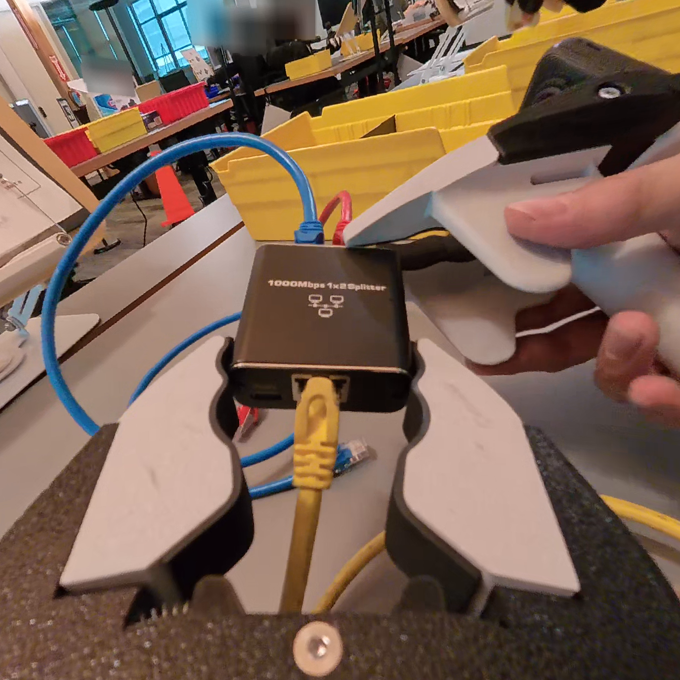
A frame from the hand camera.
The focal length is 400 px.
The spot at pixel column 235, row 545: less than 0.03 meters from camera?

No

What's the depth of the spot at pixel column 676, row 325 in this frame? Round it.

I'd say 0.14 meters.

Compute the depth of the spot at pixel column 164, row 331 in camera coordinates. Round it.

I'd say 0.41 meters.

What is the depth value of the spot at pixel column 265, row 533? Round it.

0.20 meters, roughly.

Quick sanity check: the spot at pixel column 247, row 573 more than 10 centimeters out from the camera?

Yes

